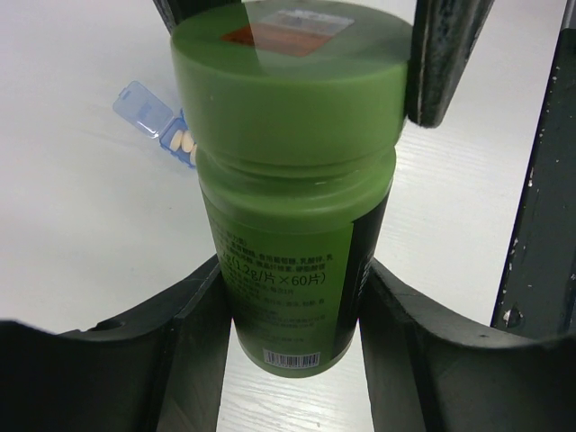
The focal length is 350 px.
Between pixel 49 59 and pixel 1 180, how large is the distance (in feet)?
0.362

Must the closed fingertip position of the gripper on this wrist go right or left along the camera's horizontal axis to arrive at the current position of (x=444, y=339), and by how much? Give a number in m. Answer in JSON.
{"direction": "right", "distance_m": 0.027}

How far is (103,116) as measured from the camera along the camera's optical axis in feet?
0.979

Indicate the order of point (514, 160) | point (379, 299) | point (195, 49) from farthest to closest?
1. point (514, 160)
2. point (379, 299)
3. point (195, 49)

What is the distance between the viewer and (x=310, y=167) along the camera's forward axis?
62 mm

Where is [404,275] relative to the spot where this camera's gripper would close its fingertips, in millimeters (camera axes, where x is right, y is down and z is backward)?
(97, 32, -156)

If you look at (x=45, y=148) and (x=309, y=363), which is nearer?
(x=309, y=363)

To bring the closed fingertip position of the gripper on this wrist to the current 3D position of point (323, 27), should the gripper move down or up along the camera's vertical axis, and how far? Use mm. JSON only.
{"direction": "up", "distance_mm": 56}

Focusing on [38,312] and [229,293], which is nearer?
[229,293]

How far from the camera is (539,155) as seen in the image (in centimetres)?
31.5

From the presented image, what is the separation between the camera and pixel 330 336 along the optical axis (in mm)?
106

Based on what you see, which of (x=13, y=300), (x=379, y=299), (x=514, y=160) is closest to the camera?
(x=379, y=299)

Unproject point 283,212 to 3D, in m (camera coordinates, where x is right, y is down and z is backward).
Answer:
(-0.002, -0.001, -0.067)

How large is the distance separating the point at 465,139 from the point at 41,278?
38.5cm

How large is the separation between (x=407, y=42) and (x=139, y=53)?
0.999 ft

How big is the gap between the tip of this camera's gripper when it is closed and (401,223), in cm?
18.5

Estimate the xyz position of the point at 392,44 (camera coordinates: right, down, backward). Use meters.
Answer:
(0.018, -0.031, -0.063)

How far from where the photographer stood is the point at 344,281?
8.8cm

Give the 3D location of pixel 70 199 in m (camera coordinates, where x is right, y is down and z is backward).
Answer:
(-0.187, -0.015, -0.294)

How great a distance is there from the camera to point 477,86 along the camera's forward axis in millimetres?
317

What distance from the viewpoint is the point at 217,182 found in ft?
0.234

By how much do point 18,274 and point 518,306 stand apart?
43.0 cm

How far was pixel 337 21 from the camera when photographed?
0.071m

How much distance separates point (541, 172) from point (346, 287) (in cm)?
31.2

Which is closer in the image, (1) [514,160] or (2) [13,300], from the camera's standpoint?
(2) [13,300]

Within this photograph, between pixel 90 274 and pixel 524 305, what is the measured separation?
1.233 feet

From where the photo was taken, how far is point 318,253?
7.6 cm
